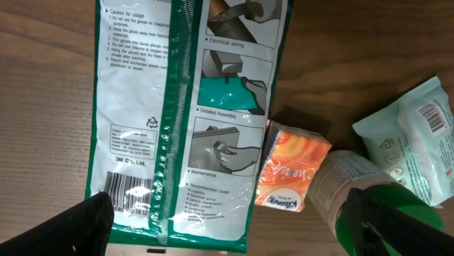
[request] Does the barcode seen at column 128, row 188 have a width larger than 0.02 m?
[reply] Yes.
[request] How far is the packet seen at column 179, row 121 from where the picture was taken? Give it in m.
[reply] 0.170 m.
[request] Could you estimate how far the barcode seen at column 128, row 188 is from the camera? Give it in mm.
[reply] 179 mm.
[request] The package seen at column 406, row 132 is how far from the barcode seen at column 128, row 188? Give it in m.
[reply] 0.242 m.
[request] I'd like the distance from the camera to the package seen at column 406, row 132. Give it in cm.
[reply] 20.3 cm.
